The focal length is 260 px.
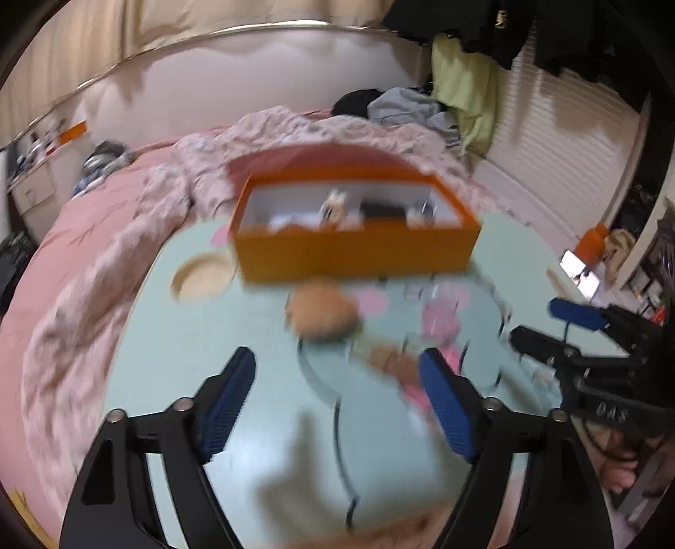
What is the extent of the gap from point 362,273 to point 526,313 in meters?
0.190

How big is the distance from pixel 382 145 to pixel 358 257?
27.46 inches

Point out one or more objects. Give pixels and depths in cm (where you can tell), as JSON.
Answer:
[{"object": "orange box", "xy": [354, 253], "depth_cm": 22.5}, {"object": "black cable", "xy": [337, 422]}, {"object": "brown round toy", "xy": [322, 315], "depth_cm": 18.6}, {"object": "lit phone", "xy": [579, 272]}, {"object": "pale green table", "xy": [190, 359], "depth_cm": 18.5}, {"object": "wooden coaster", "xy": [202, 276], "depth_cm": 25.9}]

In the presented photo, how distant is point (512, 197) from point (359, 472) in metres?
0.958

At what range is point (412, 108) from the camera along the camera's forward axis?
908mm

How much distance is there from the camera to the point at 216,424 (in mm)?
67

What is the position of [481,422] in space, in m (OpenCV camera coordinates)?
(0.045, 0.042, 0.062)

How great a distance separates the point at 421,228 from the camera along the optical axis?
212 mm

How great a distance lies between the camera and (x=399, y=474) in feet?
0.431

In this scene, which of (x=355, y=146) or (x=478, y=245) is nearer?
(x=478, y=245)

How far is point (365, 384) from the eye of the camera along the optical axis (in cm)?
17.9

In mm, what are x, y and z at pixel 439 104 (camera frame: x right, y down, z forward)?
(466, -800, 892)

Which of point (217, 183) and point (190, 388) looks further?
point (217, 183)

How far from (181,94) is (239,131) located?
21.91 inches

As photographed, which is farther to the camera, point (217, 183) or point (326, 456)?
point (217, 183)

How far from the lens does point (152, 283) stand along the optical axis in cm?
24.2

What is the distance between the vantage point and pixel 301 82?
38.13 inches

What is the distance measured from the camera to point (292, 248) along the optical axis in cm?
21.4
